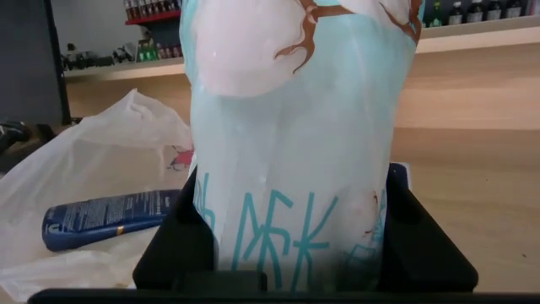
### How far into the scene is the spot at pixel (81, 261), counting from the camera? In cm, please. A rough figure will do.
Approximately 28cm.

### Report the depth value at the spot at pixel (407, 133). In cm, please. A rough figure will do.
Approximately 50cm.

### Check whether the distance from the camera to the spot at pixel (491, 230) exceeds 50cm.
No.

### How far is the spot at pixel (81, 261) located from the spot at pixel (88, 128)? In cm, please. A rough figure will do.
Approximately 20cm.

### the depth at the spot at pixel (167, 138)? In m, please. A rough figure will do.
Approximately 0.50m.

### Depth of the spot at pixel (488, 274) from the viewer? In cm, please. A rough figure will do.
Approximately 25cm.

